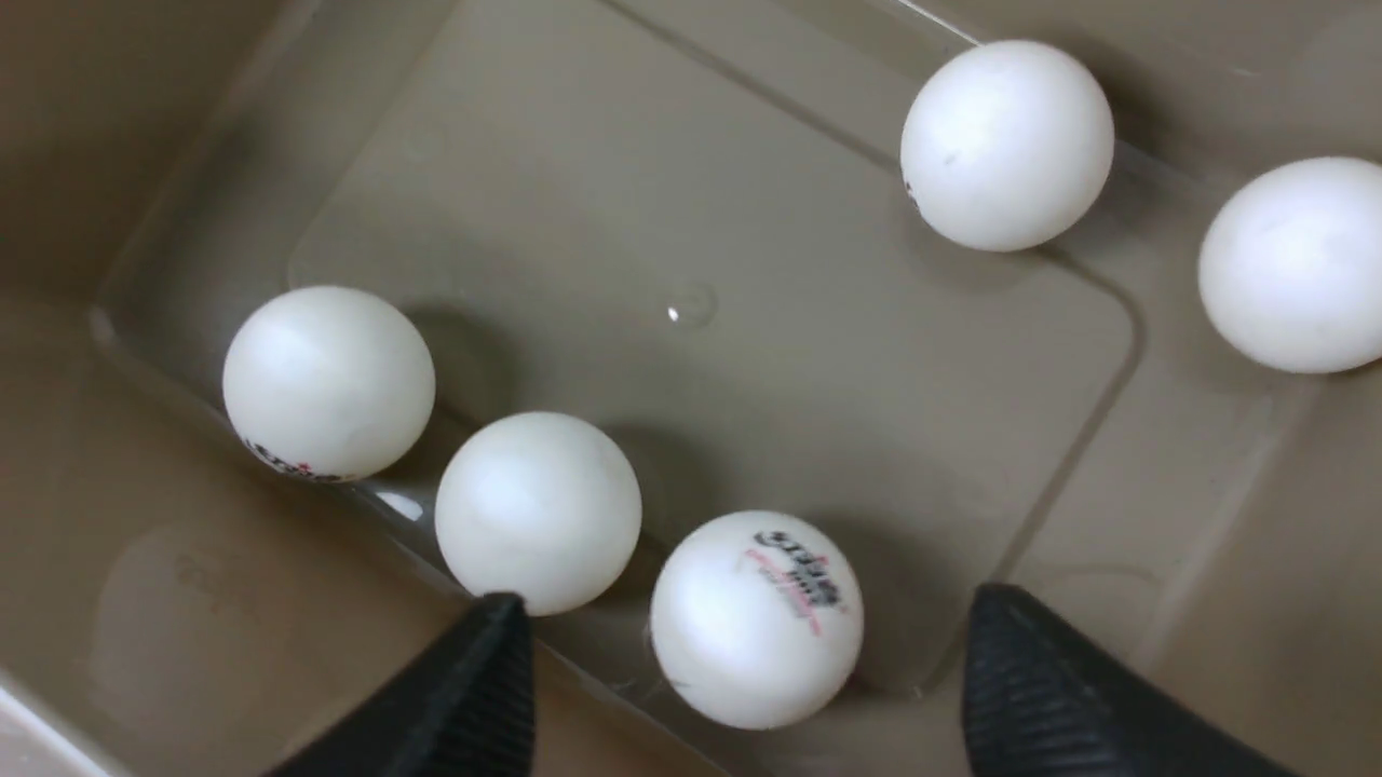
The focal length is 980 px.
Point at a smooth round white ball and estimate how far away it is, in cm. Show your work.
Pixel: (1010, 120)
Edges: (900, 146), (1113, 146)
Size in pixels = 1113 − 900 = 213 px
True size ≈ 3.9 cm
Depth = focal length × true size / size in pixels = 980 × 3.9 / 213 = 17.9 cm
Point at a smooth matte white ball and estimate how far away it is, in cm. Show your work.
Pixel: (1292, 241)
Edges: (1290, 164), (1290, 371)
Size in pixels = 371 − 164 = 207 px
True size ≈ 3.9 cm
Depth = focal length × true size / size in pixels = 980 × 3.9 / 207 = 18.5 cm
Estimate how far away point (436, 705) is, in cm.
8.9
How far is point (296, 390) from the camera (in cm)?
18.5
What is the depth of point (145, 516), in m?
0.180
